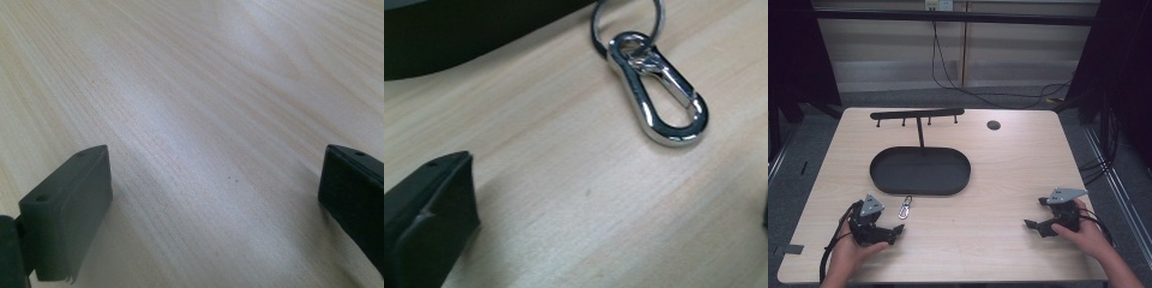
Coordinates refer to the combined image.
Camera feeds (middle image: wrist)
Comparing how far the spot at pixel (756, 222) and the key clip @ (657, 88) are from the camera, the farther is the key clip @ (657, 88).
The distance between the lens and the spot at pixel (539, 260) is 9.5 centimeters.
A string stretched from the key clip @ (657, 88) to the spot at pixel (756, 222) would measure 5.6 centimeters.
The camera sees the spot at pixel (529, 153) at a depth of 11.0 centimeters.
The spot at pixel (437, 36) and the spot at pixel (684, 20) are 9.7 centimeters apart.
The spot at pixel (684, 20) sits 13.6 centimeters from the camera.
